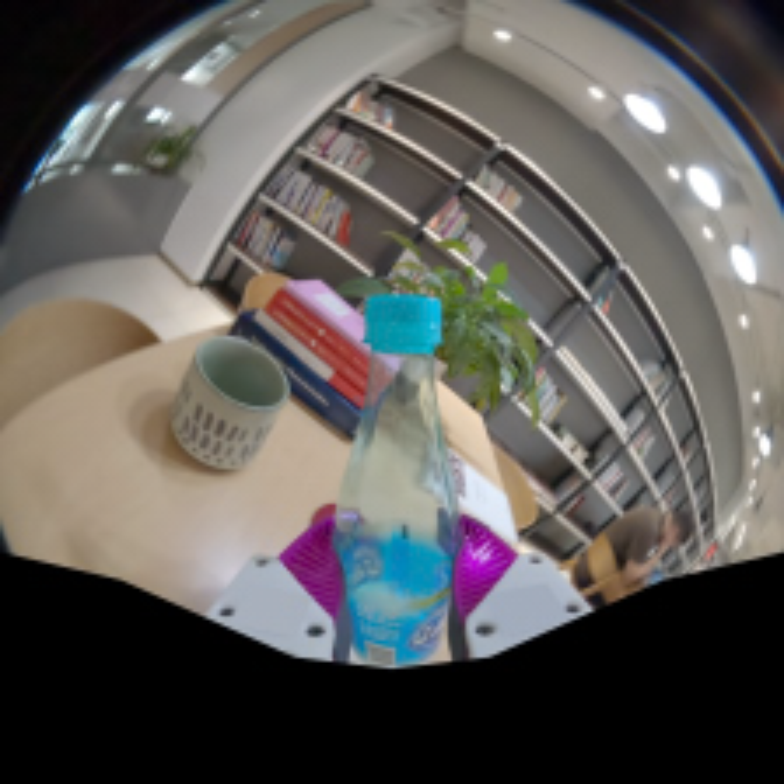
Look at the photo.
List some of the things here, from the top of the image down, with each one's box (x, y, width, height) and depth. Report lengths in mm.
- bookshelf: [252, 77, 466, 483], 1906 mm
- wooden chair: [242, 273, 48, 39], 745 mm
- red book: [270, 287, 101, 101], 409 mm
- red book: [266, 290, 102, 109], 404 mm
- dark blue book: [231, 312, 129, 126], 424 mm
- ceramic cup: [172, 336, 118, 133], 295 mm
- wooden chair: [494, 444, 45, 88], 880 mm
- wooden chair: [560, 532, 84, 74], 1111 mm

